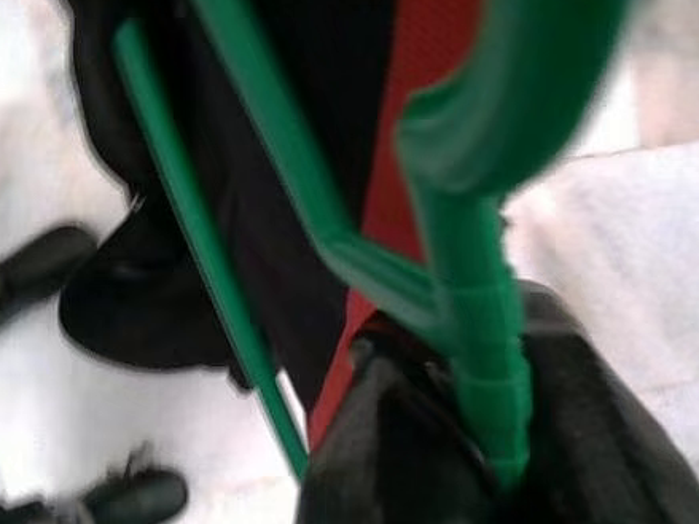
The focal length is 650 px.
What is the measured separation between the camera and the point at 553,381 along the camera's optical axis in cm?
6.5

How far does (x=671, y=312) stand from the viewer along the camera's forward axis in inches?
32.53

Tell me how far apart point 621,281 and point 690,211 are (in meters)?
0.14

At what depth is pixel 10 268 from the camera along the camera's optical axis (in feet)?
2.21

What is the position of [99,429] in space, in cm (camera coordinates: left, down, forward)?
(26.9, 18.1, 68.3)

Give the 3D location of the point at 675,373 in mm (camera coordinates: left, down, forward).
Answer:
(-420, 144, 814)

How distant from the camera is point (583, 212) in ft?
2.74

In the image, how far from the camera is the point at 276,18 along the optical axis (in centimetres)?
9.3

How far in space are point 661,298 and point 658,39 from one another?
36.2 cm

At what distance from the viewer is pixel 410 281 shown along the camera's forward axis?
7.1 cm

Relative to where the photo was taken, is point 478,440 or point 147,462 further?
point 147,462

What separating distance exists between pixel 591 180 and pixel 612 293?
15.0 centimetres

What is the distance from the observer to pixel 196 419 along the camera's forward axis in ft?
2.31

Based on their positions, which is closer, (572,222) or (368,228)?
(368,228)

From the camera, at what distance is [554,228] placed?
828 mm

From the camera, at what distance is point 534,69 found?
0.196 feet

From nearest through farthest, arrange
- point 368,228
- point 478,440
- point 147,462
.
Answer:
1. point 478,440
2. point 368,228
3. point 147,462

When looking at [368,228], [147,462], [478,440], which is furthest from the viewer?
[147,462]

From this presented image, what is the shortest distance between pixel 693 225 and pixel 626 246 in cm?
10.1

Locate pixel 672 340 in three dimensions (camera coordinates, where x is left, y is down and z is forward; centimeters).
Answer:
(-41.8, 10.2, 82.1)

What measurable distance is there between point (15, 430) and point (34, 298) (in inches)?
5.53

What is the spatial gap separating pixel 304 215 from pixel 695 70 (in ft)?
3.18

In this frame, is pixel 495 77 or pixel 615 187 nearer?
pixel 495 77
